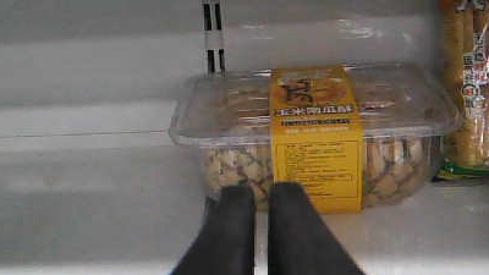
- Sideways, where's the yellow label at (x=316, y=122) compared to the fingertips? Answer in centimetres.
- right: 4.9 cm
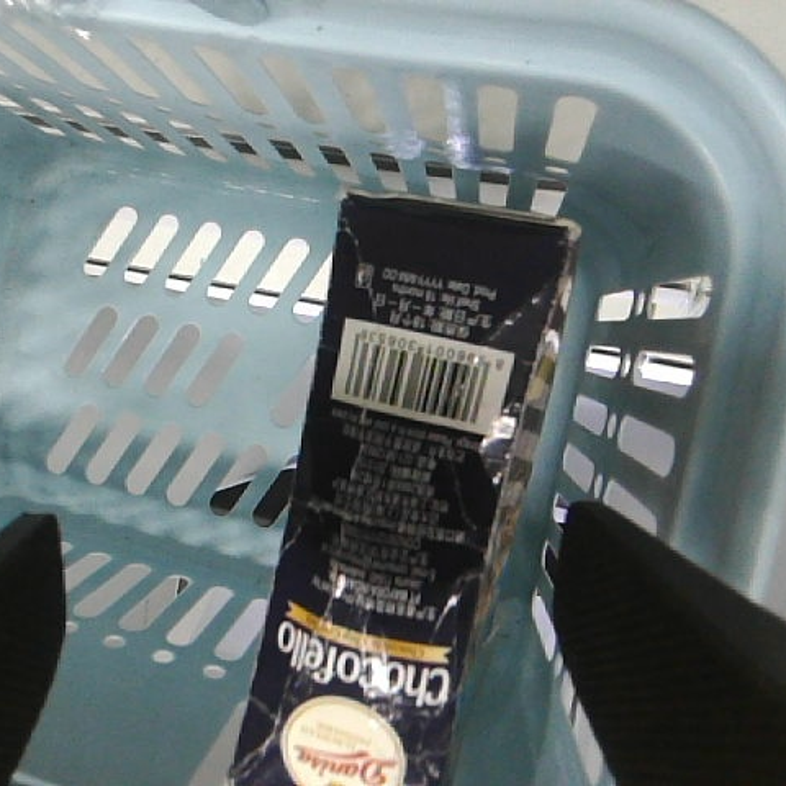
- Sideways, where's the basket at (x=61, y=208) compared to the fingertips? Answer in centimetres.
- left: 9.7 cm
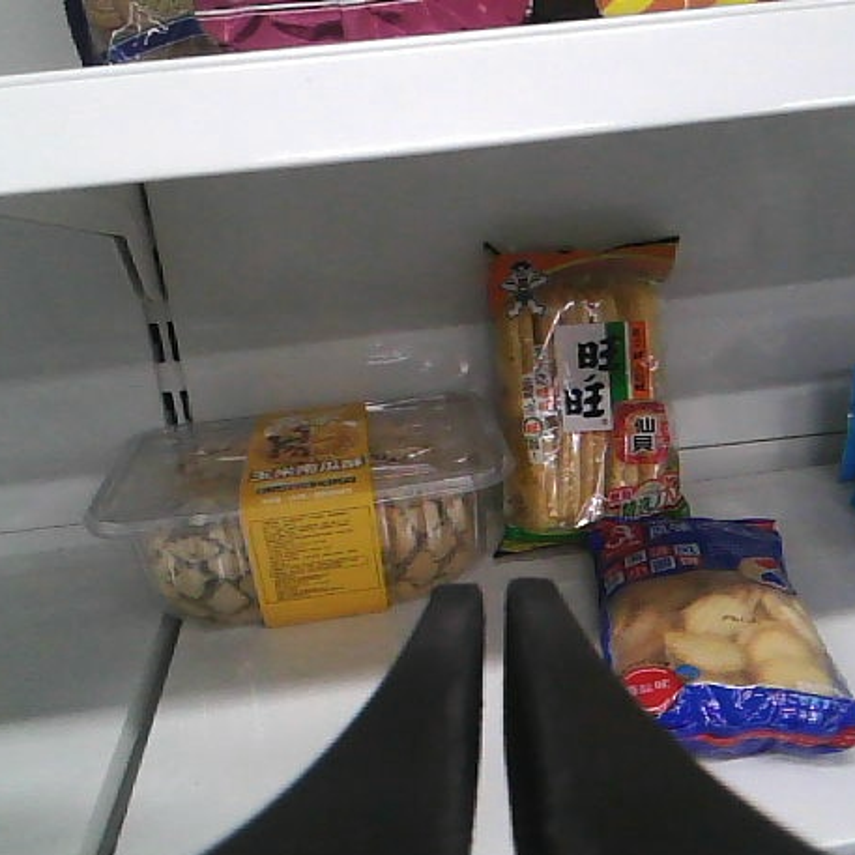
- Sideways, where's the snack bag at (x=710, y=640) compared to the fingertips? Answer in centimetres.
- right: 10.8 cm
